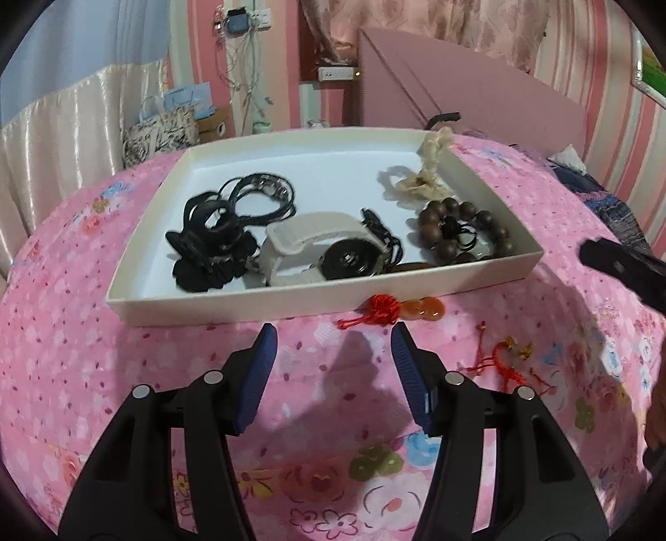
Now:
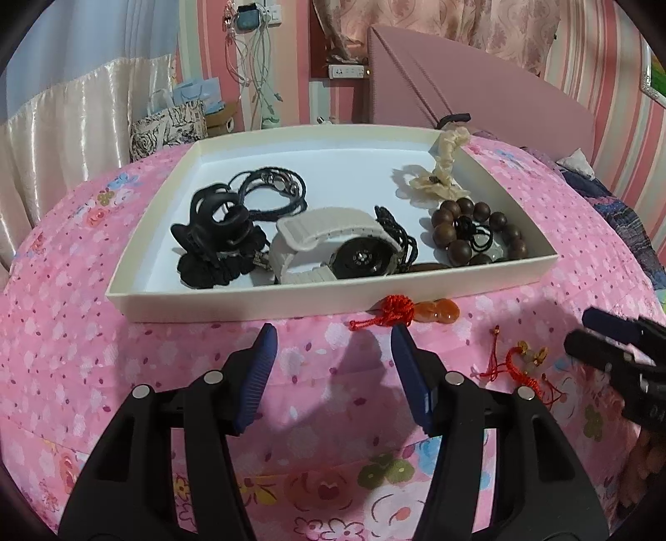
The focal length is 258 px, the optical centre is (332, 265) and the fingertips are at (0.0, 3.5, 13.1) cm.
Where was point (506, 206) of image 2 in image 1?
[492, 205]
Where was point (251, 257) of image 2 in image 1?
[243, 262]
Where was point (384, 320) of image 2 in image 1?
[372, 319]
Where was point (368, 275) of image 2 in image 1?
[355, 276]
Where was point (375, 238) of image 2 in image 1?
[361, 240]
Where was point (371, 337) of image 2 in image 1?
[360, 336]
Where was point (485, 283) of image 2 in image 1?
[470, 281]
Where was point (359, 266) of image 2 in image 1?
[345, 267]
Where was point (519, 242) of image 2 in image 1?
[505, 240]
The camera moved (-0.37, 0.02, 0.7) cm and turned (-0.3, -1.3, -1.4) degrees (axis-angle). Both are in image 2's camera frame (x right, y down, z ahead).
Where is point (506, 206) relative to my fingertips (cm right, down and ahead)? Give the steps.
In image 1: (492, 205)
Lens distortion: too large to triangulate
Depth by eye ≈ 20.2 cm
Right of the camera ≈ 16.8 cm
Down from the camera ≈ -5.6 cm
Offset = (right, down, depth) − fingertips = (16.8, -5.6, 20.2) − (0.0, 3.5, 13.1) = (16.8, -9.1, 7.1) cm
Between the fingers? no
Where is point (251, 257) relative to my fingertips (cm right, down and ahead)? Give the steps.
In image 1: (243, 262)
Lens distortion: small
Without the rotation = (243, 262) rotated by (0.3, 1.3, 1.4) degrees = (250, 259)
Disparity in y = 259 − 257 = 2 px, too small to triangulate
Depth by eye ≈ 16.6 cm
Right of the camera ≈ -5.4 cm
Down from the camera ≈ -0.5 cm
Offset = (right, down, depth) − fingertips = (-5.4, -0.5, 16.6) − (0.0, 3.5, 13.1) = (-5.4, -4.0, 3.5) cm
Between the fingers? no
